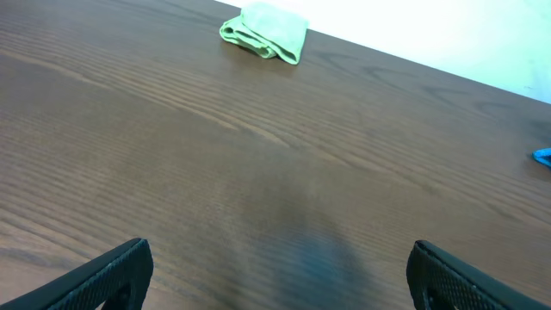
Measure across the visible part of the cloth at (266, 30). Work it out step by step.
Actual size ≈ 12.0 cm
Edge pixels: (233, 18), (303, 44)
Apparent size = √((303 - 233)² + (44 - 18)²) = 75 px
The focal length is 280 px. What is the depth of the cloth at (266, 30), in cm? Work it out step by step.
Distance from the camera = focal length × actual size / apparent size = 280 × 12.0 / 75 = 44.8 cm
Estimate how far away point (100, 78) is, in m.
0.339
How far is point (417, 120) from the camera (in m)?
0.414
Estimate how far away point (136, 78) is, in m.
0.352
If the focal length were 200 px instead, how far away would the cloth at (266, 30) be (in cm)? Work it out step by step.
Distance from the camera = focal length × actual size / apparent size = 200 × 12.0 / 75 = 32.0 cm
